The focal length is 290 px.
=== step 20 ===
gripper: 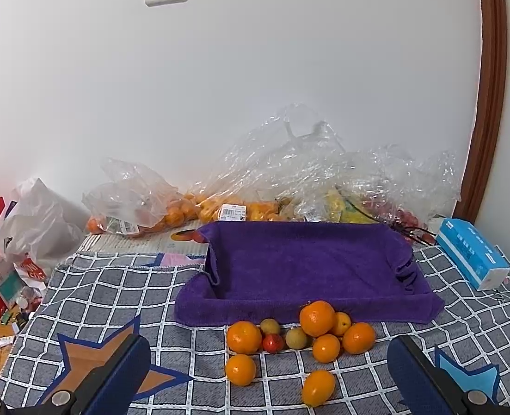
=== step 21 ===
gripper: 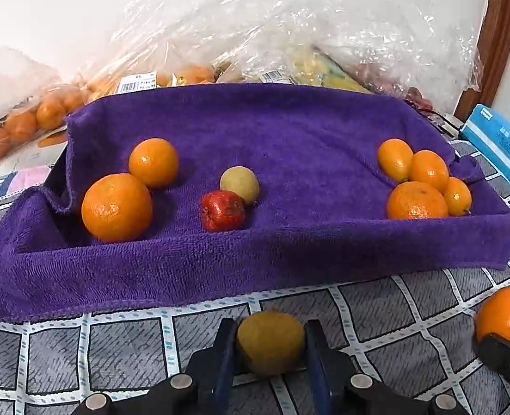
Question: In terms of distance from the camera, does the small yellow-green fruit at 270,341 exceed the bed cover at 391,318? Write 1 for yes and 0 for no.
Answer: 0

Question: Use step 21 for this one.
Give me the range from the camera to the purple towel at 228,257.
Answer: 116 millimeters

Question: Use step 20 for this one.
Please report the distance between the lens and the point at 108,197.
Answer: 417 millimeters

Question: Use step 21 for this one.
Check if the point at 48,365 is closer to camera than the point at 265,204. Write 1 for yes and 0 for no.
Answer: 1

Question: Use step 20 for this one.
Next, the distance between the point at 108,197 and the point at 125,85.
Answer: 284 millimeters

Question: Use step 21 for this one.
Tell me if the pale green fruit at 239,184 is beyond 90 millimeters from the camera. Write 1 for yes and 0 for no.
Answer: 1

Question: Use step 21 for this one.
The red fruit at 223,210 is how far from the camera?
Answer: 147 millimeters

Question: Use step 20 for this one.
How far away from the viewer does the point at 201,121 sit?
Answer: 587 millimeters

